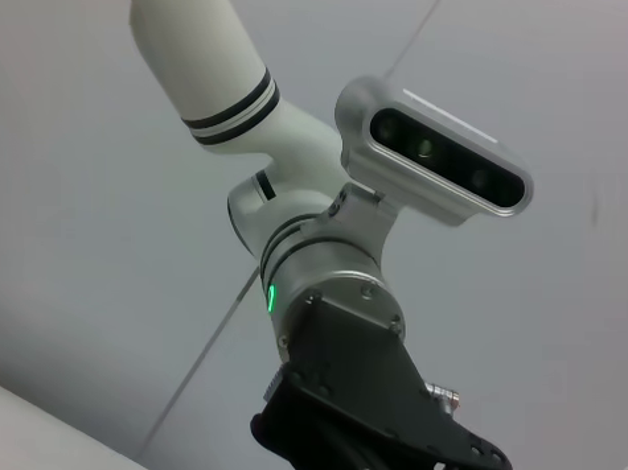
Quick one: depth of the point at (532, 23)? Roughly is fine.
roughly 30 inches
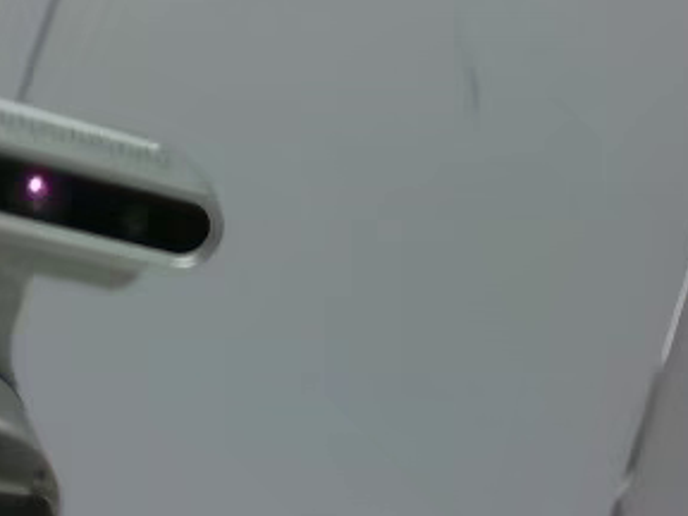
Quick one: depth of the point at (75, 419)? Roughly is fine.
roughly 31 inches
